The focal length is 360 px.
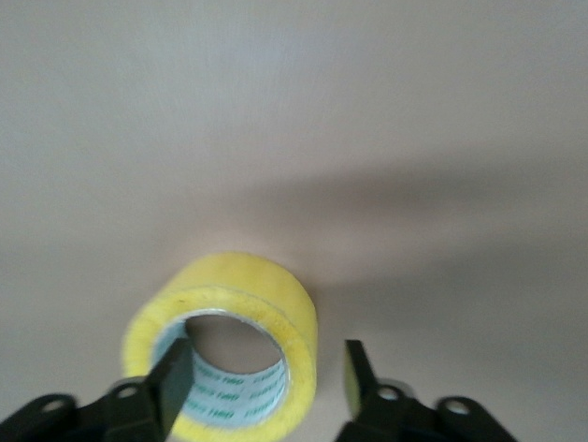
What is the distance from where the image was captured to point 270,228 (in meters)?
0.227

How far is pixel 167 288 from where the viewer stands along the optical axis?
0.191 metres

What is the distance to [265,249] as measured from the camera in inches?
9.07

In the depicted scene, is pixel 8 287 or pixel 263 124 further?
pixel 8 287

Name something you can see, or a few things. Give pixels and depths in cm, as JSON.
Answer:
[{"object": "tape", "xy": [265, 293], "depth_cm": 18.4}]

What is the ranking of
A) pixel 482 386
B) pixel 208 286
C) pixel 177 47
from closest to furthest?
pixel 208 286 < pixel 177 47 < pixel 482 386

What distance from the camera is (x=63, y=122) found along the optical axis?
221 mm

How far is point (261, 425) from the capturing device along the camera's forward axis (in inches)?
7.66

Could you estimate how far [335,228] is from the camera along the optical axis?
0.732ft

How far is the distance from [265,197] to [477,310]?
152 millimetres

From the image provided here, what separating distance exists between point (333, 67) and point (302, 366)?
6.32 inches

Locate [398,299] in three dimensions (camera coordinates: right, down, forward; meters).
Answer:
(0.067, 0.050, 0.231)

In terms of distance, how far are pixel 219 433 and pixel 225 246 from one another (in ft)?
0.349

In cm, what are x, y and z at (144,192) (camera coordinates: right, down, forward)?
(-9.4, -1.8, 22.8)

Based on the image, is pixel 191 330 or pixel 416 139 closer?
pixel 416 139

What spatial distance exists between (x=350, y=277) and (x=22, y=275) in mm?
226

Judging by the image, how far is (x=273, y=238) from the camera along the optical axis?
22.8 cm

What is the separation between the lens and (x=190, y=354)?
0.153 meters
